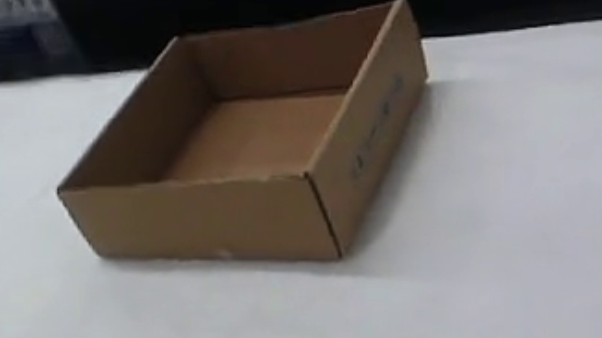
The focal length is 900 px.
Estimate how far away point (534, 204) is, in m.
0.404
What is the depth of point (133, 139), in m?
0.514
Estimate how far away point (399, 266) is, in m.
0.406
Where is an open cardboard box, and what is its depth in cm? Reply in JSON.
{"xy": [255, 132], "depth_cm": 53.2}
